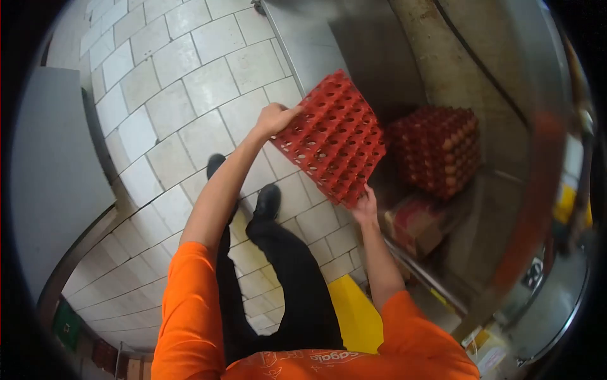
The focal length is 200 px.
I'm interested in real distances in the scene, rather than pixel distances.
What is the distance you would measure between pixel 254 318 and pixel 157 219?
0.943 m

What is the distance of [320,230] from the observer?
1040 mm

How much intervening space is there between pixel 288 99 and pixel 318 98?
0.374 m

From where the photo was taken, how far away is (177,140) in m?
0.676

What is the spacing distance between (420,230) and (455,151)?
477mm

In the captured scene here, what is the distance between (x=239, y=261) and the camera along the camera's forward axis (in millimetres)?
958

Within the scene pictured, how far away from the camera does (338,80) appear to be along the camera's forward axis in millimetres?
467

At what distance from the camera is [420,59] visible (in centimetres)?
72.7

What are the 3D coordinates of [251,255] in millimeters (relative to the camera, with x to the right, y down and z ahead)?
(-311, 372, 972)

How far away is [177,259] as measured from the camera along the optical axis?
0.185 meters

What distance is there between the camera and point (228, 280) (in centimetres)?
43.3

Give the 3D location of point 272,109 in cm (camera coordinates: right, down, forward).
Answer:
(-7.9, -15.9, 38.3)

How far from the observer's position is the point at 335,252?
1138mm

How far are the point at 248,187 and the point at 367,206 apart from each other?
532 millimetres

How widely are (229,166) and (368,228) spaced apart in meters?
0.386

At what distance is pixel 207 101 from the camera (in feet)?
2.179

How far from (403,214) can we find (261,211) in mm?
676

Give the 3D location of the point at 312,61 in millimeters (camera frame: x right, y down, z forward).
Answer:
(11, -445, 594)
